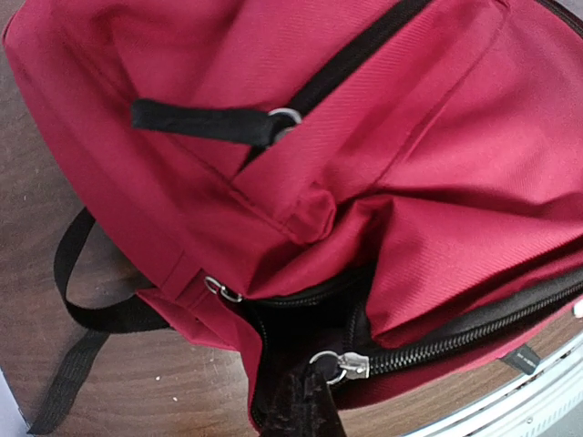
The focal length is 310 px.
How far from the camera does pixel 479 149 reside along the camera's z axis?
0.10 metres

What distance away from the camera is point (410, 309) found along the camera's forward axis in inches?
3.58

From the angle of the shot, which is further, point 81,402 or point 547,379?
point 547,379

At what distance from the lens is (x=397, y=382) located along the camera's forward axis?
0.291 feet

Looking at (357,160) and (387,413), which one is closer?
(357,160)

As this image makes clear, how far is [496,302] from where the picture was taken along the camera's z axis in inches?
3.47

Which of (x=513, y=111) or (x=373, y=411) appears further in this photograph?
(x=373, y=411)

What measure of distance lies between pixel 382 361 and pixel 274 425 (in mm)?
42

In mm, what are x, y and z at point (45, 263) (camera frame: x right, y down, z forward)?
(-210, 29, 192)

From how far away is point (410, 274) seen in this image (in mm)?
91

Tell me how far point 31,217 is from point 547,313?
1.098 ft

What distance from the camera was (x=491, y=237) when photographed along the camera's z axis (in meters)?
0.09

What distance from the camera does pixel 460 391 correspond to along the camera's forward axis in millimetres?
238

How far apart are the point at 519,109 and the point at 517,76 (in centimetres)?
1.7

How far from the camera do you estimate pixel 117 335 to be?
202 mm

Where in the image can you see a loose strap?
(100,319)

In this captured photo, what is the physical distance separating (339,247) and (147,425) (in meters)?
0.25

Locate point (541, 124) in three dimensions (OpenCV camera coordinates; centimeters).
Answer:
(10.9, -4.6, 10.2)
